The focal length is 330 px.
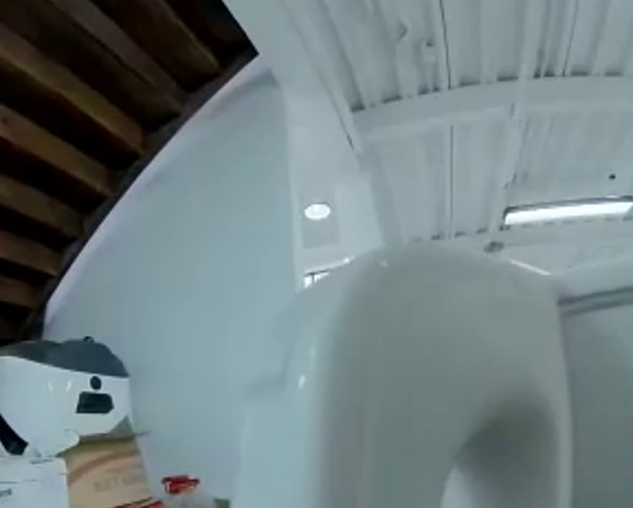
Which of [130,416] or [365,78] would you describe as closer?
[130,416]

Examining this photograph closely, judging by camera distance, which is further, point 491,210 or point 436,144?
point 491,210

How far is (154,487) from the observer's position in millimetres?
1034

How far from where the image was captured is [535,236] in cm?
344.8

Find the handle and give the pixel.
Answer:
(383, 469)

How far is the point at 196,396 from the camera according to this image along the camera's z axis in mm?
1164

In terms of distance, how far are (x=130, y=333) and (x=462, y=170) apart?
8.752 ft

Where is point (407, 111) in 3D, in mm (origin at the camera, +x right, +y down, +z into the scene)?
(560, -897, 2130)

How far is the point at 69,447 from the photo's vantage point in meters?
0.619

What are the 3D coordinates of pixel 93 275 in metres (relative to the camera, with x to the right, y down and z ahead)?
(-1.278, 0.052, 1.707)

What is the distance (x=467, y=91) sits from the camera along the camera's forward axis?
2.047 m

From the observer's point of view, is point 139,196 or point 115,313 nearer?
point 115,313

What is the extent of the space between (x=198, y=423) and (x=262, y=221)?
0.865 m

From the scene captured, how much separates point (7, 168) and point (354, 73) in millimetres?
1880

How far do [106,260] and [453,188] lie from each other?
2.726m

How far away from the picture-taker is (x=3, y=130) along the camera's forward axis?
3.657 ft

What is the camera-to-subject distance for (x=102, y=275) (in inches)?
65.98

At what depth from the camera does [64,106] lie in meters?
1.274
